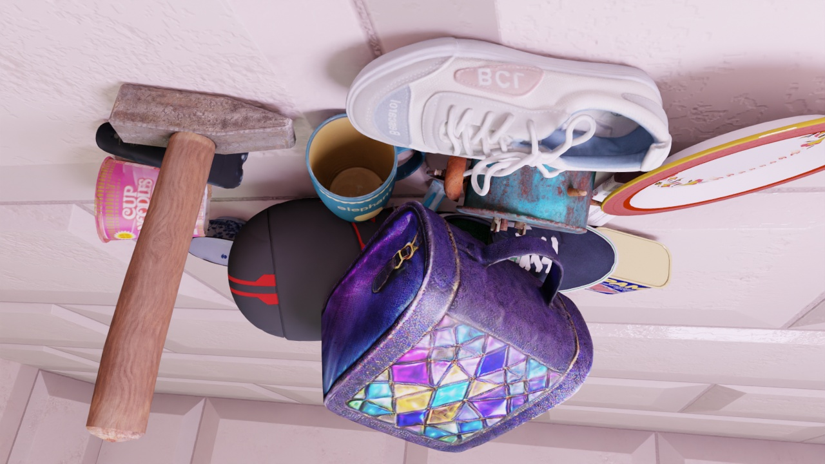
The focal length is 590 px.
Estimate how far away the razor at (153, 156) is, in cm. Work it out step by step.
Edges: (96, 140), (243, 172)
True span across the view ≈ 15.4 cm
Span in the image = √((243 - 96)² + (172 - 140)²) = 150 px
Depth = focal length × true span / span in the image = 590 × 15.4 / 150 = 60.6 cm
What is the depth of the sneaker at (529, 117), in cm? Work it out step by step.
Edges: (347, 94), (671, 149)
True span across the view ≈ 24.2 cm
Span in the image = √((671 - 347)² + (149 - 94)²) = 329 px
Depth = focal length × true span / span in the image = 590 × 24.2 / 329 = 43.4 cm
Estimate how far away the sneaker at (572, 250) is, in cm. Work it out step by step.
Edges: (447, 220), (606, 238)
True span across the view ≈ 16.9 cm
Span in the image = √((606 - 447)² + (238 - 220)²) = 160 px
Depth = focal length × true span / span in the image = 590 × 16.9 / 160 = 62.3 cm
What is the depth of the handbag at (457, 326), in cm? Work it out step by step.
Edges: (322, 337), (591, 337)
True span across the view ≈ 24.5 cm
Span in the image = 591 - 322 = 269 px
Depth = focal length × true span / span in the image = 590 × 24.5 / 269 = 53.7 cm
